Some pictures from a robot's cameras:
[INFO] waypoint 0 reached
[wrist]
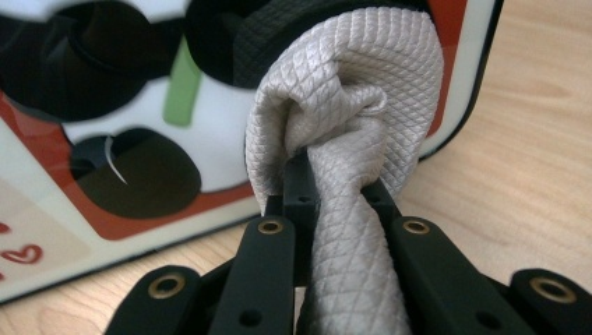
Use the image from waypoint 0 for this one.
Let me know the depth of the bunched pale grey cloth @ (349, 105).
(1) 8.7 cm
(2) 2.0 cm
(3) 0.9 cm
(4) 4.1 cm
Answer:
(1) 8.7 cm
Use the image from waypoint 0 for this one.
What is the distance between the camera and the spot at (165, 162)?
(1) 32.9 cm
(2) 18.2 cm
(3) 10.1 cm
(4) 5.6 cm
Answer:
(3) 10.1 cm
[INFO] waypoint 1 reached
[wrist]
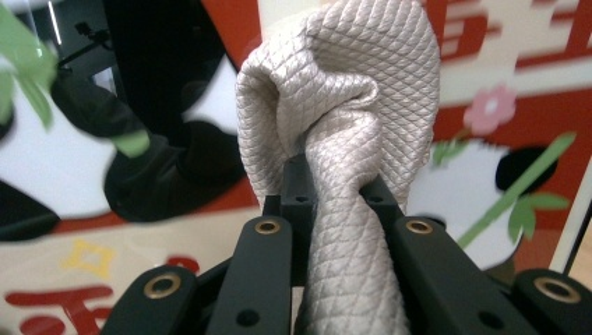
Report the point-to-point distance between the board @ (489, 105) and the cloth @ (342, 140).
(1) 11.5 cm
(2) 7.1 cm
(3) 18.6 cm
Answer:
(2) 7.1 cm
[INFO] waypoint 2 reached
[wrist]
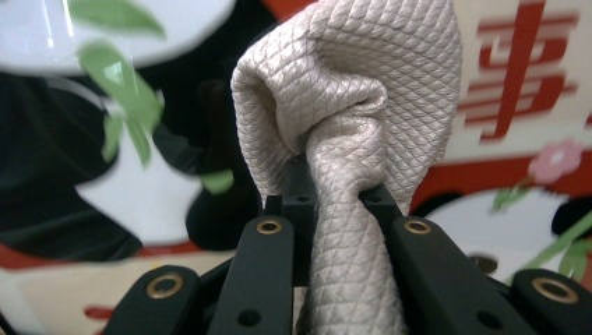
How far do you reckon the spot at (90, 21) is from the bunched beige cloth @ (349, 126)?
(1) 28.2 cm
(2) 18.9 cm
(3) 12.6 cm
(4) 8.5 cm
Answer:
(4) 8.5 cm
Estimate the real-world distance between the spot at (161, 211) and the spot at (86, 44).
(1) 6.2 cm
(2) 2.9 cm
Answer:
(1) 6.2 cm
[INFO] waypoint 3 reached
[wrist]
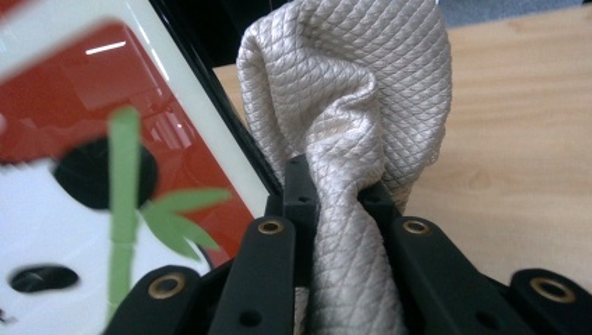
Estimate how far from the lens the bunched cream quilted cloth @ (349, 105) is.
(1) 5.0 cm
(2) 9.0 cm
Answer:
(2) 9.0 cm
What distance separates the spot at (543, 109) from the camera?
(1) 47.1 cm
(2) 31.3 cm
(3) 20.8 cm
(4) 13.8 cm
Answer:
(3) 20.8 cm
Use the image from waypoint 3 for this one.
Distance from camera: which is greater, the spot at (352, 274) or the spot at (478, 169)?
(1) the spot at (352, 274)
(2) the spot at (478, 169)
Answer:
(2) the spot at (478, 169)
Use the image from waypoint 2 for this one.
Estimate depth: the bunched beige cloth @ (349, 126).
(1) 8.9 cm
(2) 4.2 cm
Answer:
(1) 8.9 cm
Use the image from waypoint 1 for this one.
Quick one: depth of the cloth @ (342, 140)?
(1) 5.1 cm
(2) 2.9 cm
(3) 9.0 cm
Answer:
(3) 9.0 cm
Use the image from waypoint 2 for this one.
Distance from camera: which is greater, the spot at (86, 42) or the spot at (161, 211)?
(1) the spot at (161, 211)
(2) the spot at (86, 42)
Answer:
(1) the spot at (161, 211)
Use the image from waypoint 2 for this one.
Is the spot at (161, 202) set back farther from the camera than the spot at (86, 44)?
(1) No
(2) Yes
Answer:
(2) Yes
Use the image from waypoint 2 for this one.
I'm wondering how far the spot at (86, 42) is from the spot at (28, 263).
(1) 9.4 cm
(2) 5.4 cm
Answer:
(1) 9.4 cm
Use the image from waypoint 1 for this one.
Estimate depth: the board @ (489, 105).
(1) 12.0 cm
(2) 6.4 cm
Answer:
(1) 12.0 cm
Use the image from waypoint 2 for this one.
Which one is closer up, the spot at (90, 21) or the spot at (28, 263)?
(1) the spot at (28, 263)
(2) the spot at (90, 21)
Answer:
(2) the spot at (90, 21)
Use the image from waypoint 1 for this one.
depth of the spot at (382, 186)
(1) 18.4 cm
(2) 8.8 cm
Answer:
(2) 8.8 cm
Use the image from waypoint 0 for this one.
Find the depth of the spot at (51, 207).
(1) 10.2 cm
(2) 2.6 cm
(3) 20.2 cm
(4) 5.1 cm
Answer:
(1) 10.2 cm
